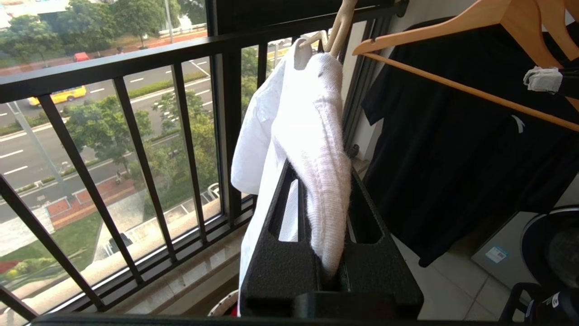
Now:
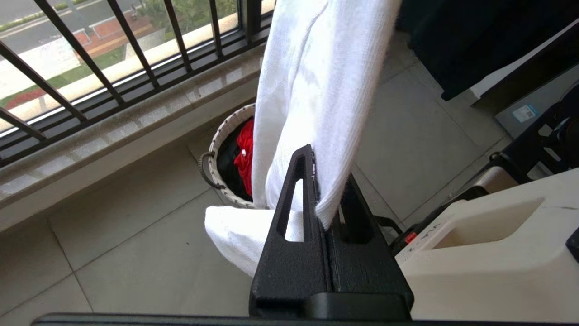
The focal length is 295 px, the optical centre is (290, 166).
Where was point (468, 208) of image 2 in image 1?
out of view
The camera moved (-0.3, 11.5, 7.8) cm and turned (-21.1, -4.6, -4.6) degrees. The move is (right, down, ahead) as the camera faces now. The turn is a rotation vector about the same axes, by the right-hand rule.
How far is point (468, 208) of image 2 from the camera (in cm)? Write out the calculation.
In image 1: out of view, so can't triangulate
Estimated depth ≈ 38.1 cm
